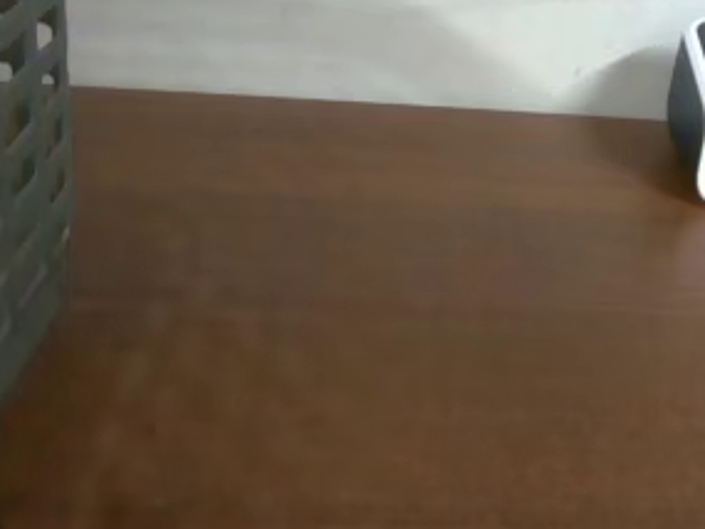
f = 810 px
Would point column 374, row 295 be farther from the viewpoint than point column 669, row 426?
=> yes
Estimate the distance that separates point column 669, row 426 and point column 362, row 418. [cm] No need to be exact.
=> approx 13 cm
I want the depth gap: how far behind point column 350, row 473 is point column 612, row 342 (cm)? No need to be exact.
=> 7 cm, approximately.
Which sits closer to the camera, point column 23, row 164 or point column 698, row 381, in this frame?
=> Point column 23, row 164, it seems.
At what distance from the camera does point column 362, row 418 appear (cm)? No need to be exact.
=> Somewhere near 34 cm.
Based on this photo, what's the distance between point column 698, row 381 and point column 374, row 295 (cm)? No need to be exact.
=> roughly 16 cm
